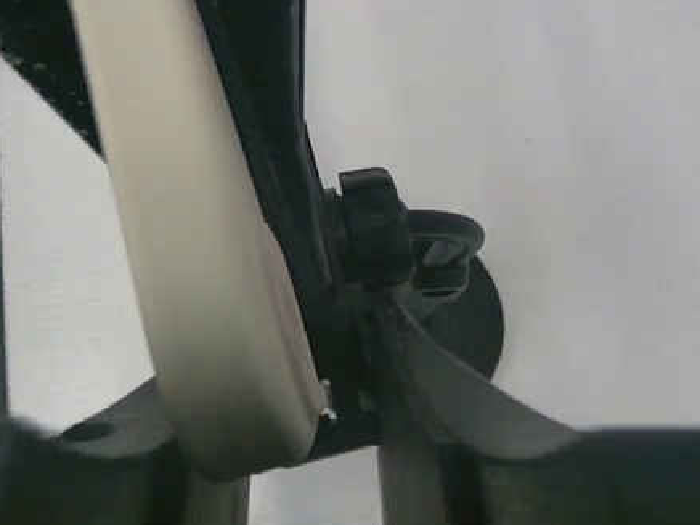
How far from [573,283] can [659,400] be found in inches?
2.86

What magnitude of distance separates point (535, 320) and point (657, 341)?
65 millimetres

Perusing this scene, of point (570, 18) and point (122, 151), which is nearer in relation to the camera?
point (122, 151)

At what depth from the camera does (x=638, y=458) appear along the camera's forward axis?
0.04m

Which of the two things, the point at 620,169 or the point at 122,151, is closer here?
the point at 122,151

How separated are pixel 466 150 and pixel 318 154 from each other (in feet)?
0.28

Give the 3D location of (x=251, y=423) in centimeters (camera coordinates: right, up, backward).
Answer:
(-1.0, -1.6, -6.3)

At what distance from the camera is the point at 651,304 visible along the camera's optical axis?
0.34 m

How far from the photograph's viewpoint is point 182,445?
0.210ft

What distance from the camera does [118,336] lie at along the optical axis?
332mm

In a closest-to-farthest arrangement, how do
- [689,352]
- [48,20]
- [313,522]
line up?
[48,20], [313,522], [689,352]

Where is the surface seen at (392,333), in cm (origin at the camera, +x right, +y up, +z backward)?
(0.8, -1.4, -12.3)

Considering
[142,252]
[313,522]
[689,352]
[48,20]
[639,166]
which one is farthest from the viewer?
[639,166]

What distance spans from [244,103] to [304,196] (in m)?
0.02

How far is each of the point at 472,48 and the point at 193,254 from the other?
35.2 centimetres

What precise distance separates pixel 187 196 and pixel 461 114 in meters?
0.33

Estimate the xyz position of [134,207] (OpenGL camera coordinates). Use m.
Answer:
(-0.021, 0.005, -0.060)

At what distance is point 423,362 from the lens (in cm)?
10.3

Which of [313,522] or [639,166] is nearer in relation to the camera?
[313,522]

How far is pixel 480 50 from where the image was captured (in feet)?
1.23

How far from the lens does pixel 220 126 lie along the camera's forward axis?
6.5 cm

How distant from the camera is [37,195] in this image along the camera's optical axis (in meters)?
0.35

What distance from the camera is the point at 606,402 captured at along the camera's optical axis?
1.089 feet
